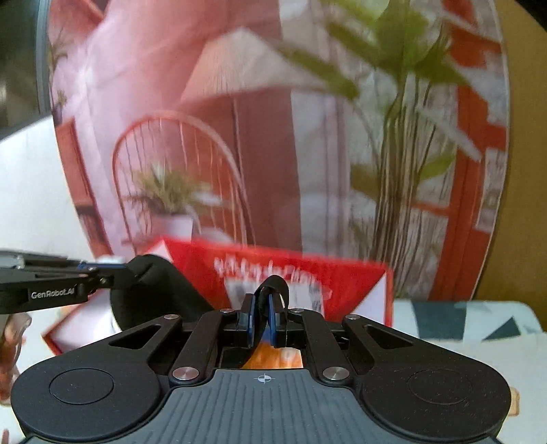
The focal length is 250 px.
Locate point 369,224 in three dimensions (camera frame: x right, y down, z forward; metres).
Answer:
(0.195, -0.025, 0.436)

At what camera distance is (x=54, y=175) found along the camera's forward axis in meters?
0.81

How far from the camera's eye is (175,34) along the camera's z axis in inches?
14.45

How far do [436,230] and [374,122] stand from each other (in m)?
0.22

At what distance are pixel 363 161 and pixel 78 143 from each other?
79.2 cm

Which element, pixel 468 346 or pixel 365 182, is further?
pixel 365 182

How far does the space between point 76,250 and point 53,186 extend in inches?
12.68

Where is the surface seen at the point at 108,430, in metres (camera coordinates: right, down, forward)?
(-0.030, 0.037, 0.032)

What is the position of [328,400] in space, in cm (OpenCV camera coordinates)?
(1.5, 3.6, 4.7)

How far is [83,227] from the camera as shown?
2.622ft

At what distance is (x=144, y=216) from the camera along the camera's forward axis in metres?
0.65

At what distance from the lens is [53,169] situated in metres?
0.80

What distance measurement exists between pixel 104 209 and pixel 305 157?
644 millimetres

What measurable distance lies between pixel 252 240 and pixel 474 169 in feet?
1.55

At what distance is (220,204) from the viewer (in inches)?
21.15

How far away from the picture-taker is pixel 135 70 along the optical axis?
434mm

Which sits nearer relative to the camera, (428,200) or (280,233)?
(428,200)

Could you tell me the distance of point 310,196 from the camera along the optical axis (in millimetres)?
457

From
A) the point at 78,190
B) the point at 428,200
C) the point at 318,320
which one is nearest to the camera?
the point at 318,320

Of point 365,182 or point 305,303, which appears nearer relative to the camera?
point 305,303

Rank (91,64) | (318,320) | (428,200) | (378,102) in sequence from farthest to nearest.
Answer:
1. (91,64)
2. (428,200)
3. (378,102)
4. (318,320)

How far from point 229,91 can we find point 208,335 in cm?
44.2

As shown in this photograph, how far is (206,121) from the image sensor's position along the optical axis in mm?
449
